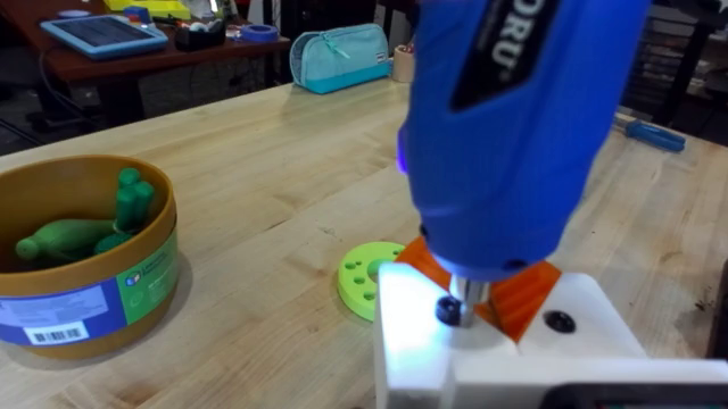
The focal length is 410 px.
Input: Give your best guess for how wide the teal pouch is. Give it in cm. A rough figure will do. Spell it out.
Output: Ten centimetres
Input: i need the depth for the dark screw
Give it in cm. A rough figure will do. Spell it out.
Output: Twelve centimetres
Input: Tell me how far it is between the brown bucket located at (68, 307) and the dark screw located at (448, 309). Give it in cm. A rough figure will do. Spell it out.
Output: Twenty-five centimetres
